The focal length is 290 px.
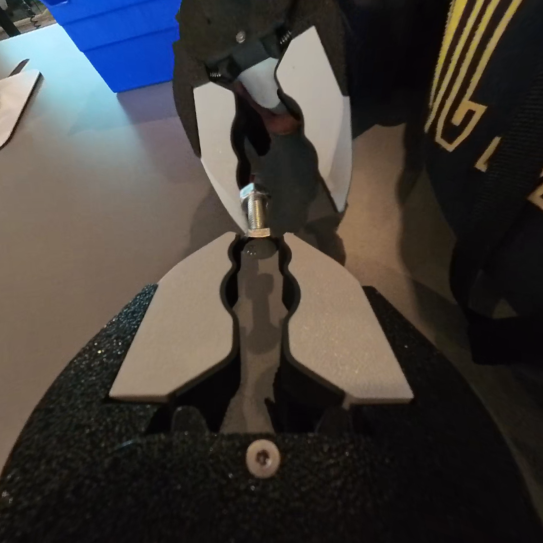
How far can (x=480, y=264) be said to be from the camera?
12.7 cm

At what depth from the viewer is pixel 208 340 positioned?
0.076 meters

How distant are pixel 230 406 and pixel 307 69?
0.178 meters

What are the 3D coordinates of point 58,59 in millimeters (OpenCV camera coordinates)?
(-354, -352, 448)

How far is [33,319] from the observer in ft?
0.653

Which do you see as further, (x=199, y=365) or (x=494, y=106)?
(x=494, y=106)

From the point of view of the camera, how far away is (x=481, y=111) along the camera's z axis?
0.381ft

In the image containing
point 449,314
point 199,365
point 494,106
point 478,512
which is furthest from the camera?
point 449,314

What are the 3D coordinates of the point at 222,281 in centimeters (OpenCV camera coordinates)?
(-1.7, 0.3, 9.6)

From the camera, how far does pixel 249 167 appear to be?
173mm

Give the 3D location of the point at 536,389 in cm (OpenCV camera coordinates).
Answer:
(11.4, 5.1, 13.4)

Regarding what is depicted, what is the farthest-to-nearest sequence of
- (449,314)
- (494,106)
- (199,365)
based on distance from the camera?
(449,314) → (494,106) → (199,365)

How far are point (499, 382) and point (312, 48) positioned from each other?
18.3cm

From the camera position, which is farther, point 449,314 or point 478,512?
point 449,314

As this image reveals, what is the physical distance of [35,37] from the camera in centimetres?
53.3

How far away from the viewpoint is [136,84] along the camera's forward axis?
13.39 inches

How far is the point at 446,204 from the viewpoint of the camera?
0.152m

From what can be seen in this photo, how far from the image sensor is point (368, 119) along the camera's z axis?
0.242 metres

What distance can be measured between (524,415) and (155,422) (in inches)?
5.94

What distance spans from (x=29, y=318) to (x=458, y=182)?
0.276m

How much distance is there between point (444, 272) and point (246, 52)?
0.549 ft

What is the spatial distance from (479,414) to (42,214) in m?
0.330
